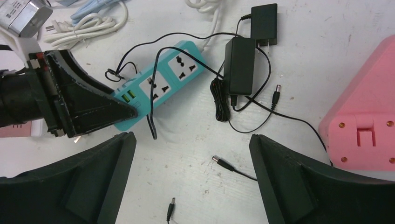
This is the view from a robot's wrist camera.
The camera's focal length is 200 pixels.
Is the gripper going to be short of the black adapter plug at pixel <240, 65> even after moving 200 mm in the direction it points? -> No.
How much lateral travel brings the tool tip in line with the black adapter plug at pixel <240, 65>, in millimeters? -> Probably 62 mm to the right.
